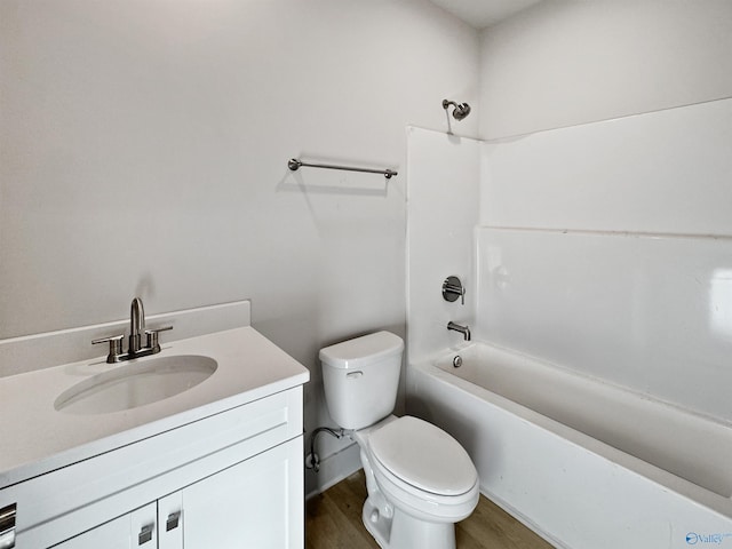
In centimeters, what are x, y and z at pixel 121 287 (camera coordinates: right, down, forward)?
(-84, 5, 116)

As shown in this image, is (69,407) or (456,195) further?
(456,195)

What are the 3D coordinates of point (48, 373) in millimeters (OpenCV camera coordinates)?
(-953, 297, 1015)

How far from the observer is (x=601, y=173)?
5.91 feet

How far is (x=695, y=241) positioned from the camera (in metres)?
1.50

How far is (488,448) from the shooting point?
5.41ft

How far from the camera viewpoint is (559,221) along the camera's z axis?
199 cm

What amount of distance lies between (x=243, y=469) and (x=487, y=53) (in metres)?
2.66

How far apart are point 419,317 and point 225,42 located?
1629 mm

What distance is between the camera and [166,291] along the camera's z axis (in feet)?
4.09

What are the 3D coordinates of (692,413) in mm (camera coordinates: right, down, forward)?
(1498, 638, 1550)

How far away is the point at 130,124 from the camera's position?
114cm

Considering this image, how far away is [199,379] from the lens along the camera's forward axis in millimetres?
1141

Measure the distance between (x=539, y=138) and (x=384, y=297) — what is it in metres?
1.34

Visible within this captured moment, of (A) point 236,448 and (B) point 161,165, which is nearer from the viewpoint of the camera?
(A) point 236,448

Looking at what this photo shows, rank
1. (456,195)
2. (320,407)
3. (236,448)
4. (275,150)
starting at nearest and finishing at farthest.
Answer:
(236,448) < (275,150) < (320,407) < (456,195)

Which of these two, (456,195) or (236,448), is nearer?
(236,448)

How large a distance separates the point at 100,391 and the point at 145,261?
440 mm

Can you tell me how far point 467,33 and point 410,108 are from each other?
2.59 ft

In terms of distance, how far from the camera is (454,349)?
7.36 feet

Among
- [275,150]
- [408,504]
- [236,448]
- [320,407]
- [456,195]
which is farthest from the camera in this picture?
[456,195]

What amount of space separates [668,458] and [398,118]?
2.09 metres

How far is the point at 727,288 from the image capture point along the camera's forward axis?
144 centimetres
